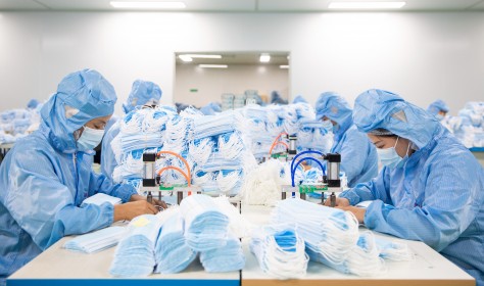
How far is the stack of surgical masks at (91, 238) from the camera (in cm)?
150.2
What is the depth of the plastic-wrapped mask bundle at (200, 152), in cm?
234.3
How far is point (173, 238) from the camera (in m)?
1.258
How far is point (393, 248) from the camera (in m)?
1.392
